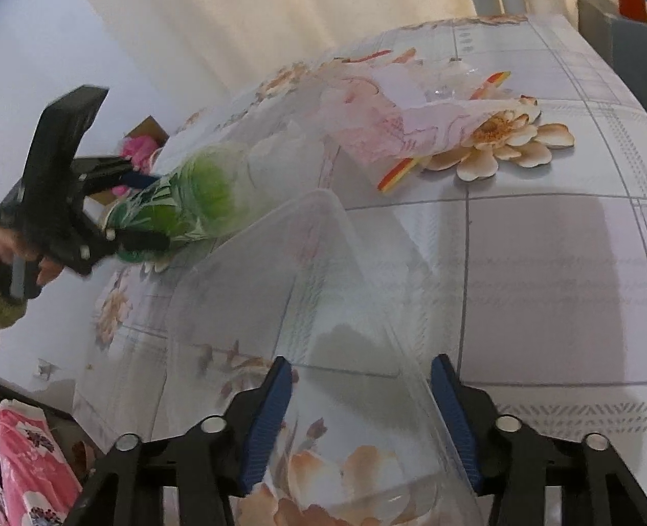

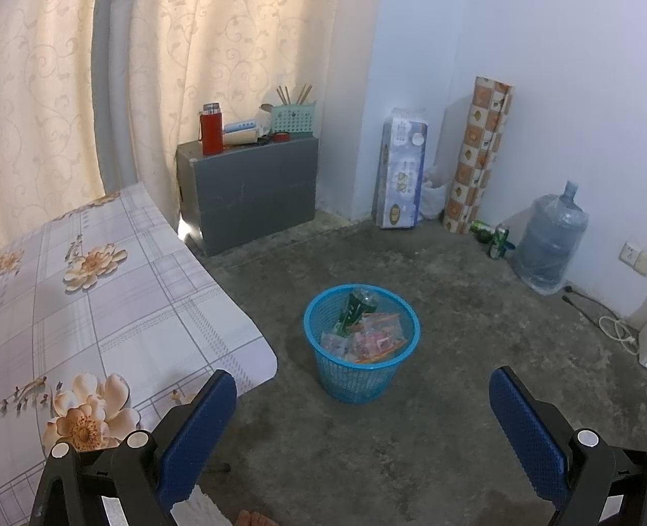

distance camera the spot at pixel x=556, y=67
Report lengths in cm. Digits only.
90.8
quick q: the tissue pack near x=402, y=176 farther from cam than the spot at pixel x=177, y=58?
yes
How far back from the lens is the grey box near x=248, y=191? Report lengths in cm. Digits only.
119.0
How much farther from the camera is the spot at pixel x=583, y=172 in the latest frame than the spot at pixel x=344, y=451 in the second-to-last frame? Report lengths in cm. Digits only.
86.1
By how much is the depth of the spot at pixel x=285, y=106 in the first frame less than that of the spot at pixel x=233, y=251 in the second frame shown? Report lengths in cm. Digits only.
90.4
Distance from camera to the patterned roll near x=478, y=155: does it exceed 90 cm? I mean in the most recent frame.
yes
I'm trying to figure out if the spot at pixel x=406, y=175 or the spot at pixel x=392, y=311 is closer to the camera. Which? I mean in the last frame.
spot at pixel x=392, y=311
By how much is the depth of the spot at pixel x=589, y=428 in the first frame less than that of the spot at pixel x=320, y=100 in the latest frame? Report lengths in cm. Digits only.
124.9
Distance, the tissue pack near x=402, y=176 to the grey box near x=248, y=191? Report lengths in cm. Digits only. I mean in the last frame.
66.1
